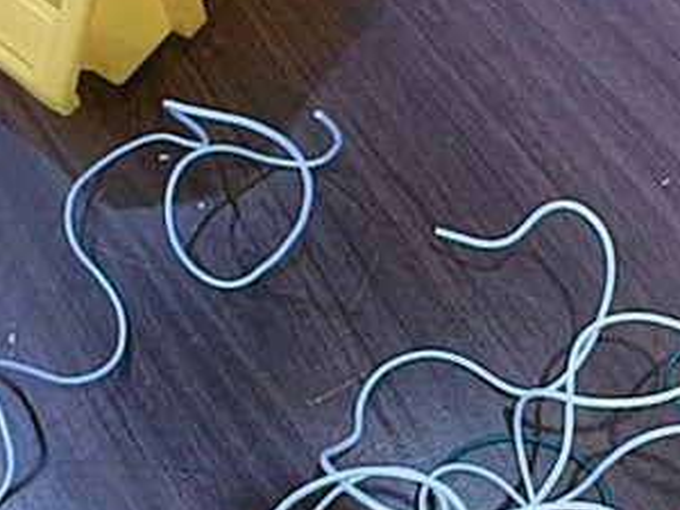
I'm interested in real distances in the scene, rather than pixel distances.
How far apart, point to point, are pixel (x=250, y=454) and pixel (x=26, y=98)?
around 0.148 m
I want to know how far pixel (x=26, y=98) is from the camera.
around 0.254 m
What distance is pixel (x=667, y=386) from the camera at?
around 0.210 m
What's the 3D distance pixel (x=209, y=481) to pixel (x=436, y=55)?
around 0.155 m
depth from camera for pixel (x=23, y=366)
around 0.205 m
